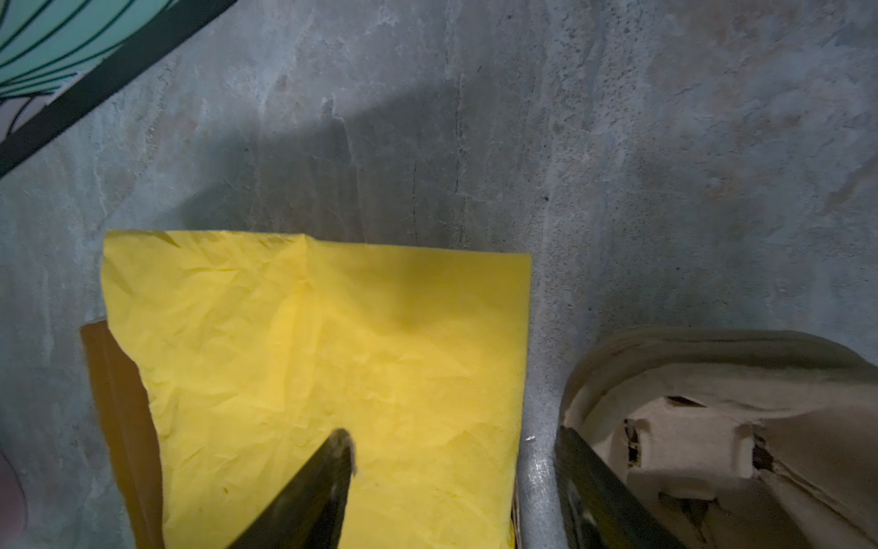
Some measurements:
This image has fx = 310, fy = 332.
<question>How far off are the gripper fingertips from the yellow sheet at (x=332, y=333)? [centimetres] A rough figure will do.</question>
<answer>approx. 7 centimetres</answer>
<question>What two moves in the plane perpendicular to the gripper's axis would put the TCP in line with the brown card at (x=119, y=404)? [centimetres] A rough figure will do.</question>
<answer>18 centimetres to the left, then 5 centimetres down</answer>
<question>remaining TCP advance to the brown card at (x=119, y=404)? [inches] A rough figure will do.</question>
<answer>approx. 2 inches</answer>
